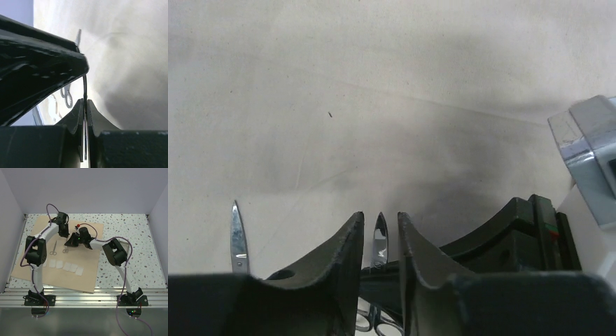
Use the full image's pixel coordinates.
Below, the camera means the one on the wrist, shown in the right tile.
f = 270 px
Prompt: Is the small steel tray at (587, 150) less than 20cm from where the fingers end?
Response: yes

